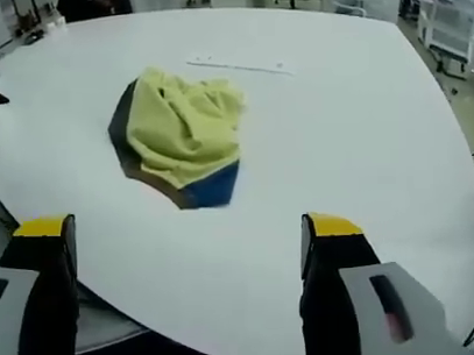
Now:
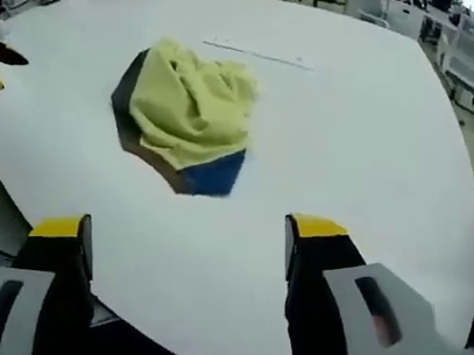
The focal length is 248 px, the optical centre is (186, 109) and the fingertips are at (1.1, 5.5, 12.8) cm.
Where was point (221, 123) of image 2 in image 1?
[213, 140]
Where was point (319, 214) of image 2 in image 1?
[333, 214]
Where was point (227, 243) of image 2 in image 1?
[234, 248]
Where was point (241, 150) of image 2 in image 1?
[235, 161]
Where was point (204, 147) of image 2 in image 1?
[200, 164]
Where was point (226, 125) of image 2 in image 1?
[217, 140]
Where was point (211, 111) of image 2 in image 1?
[201, 130]
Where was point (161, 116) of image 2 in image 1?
[157, 142]
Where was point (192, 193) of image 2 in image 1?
[195, 207]
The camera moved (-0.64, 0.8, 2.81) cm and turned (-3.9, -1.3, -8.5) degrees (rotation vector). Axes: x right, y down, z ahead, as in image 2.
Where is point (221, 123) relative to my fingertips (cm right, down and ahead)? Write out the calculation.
Same point in image 1: (213, 140)
Lens distortion: small
Corrected for the turn = (213, 140) rotated by (3.9, 1.3, 8.5) degrees = (215, 127)
Parallax in x = 215 - 221 = -6 px, too small to triangulate
Depth: about 34.4 cm
Right of the camera = (x - centre x) * depth / focal length = (221 - 186) * 34.4 / 248 = 4.9 cm
Down from the camera = (y - centre y) * depth / focal length = (123 - 109) * 34.4 / 248 = 1.9 cm
Offset = (right, down, depth) - fingertips = (4.9, 1.9, 34.4) - (1.1, 5.5, 12.8) = (3.8, -3.6, 21.6) cm
Would closing now pinch that exact spot? no
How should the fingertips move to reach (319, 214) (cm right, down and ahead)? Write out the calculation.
Same point in image 1: (333, 214)
Lens distortion: too large to triangulate
Depth: about 25.3 cm
Right of the camera: about 16.4 cm
Down from the camera: about 13.0 cm
Offset = (right, down, depth) - fingertips = (16.4, 13.0, 25.3) - (1.1, 5.5, 12.8) = (15.3, 7.5, 12.5) cm
Would closing now pinch that exact spot? no
